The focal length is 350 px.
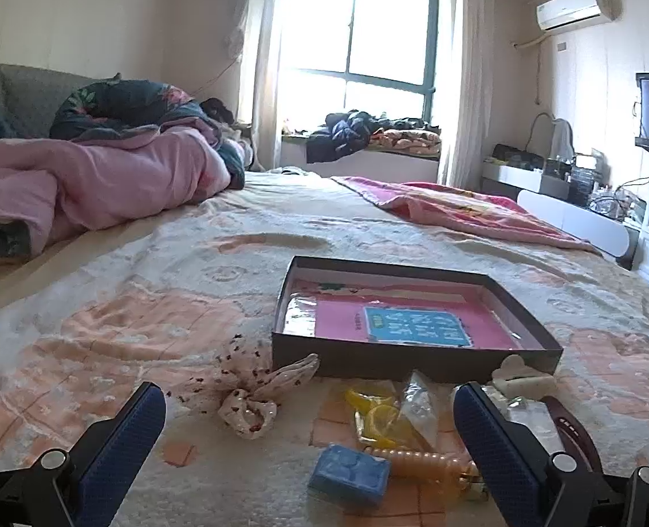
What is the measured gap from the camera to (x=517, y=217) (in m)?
1.155

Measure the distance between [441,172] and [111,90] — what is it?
8.662 feet

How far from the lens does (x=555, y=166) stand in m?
2.265

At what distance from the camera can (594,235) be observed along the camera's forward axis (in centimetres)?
160.1

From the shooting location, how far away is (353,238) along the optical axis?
2.483 feet

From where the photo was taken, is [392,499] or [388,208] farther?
[388,208]

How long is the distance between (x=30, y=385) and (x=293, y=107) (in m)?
3.320

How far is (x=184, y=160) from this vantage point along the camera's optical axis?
880mm

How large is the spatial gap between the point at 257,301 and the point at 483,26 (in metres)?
3.395

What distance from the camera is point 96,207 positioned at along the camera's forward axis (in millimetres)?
649

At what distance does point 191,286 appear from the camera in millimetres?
471

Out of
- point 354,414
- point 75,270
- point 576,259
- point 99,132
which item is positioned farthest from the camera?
point 576,259

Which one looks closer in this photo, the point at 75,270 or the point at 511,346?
the point at 511,346

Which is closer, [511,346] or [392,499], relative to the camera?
[392,499]

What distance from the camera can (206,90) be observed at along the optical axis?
2.634 metres

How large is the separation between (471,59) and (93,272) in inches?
127.79

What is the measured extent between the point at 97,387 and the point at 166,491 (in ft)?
0.428

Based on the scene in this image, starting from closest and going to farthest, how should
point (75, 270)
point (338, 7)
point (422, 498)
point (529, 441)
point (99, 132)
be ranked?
point (529, 441)
point (422, 498)
point (75, 270)
point (99, 132)
point (338, 7)

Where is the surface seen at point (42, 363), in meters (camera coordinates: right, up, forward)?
(-0.266, -0.089, 0.244)

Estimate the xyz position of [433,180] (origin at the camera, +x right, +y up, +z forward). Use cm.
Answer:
(98.1, 75.5, 301.1)

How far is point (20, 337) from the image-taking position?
271 millimetres

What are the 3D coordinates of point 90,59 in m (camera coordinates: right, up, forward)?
(-1.405, 1.302, 1.555)

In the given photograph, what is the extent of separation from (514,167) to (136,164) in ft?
9.505
